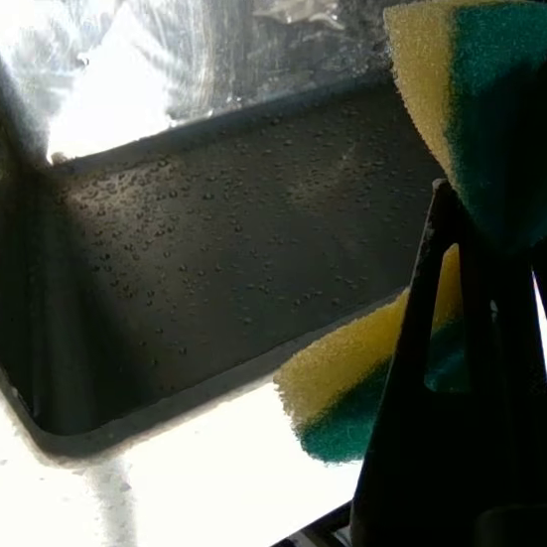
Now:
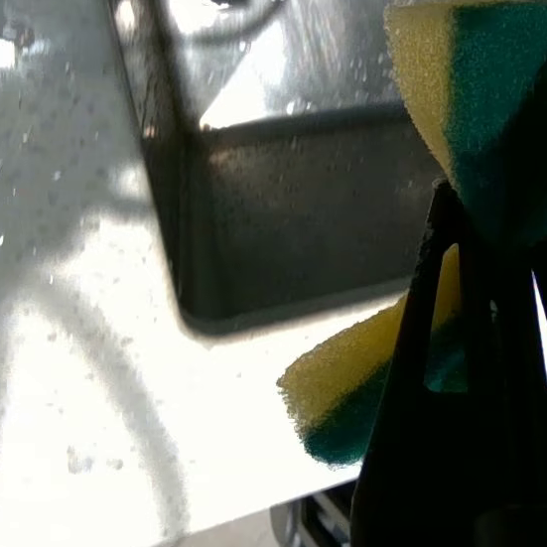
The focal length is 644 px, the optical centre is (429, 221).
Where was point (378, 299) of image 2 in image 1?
[273, 370]
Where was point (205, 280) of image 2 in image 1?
[71, 377]
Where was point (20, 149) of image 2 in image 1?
out of view
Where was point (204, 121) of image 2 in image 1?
[51, 152]
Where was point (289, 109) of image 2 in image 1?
[154, 128]
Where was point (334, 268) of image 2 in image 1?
[220, 334]
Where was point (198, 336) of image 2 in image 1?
[66, 459]
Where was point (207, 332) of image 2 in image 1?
[75, 453]
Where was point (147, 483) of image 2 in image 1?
out of view
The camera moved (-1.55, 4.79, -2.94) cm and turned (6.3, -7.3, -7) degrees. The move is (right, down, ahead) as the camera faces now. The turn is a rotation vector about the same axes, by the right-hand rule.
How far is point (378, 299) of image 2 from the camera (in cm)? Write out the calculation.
Same point in image 1: (273, 370)
Lens distortion: small
Without the rotation = (273, 370) rotated by (-6.3, 7.3, 7) degrees = (333, 427)
Parallax in y = 427 - 299 = 128 px
Pixels from centre = 427 - 221 = 206 px
Depth = (focal length * move down - pixels from centre * move ahead) / parallax = (644 * 4.79 - 206 * (-2.94)) / 128 = (3084.76 - (-605.64)) / 128 = 3690.4 / 128 = 28.8 cm
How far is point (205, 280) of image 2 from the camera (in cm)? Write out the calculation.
Same point in image 1: (71, 377)
Lens distortion: small
Without the rotation = (71, 377) rotated by (-6.3, 7.3, 7) degrees = (144, 403)
Parallax in y = 403 - 280 = 123 px
Pixels from centre = 403 - 221 = 182 px
Depth = (focal length * move down - pixels from centre * move ahead) / parallax = (644 * 4.79 - 182 * (-2.94)) / 123 = (3084.76 - (-535.08)) / 123 = 3619.84 / 123 = 29.4 cm
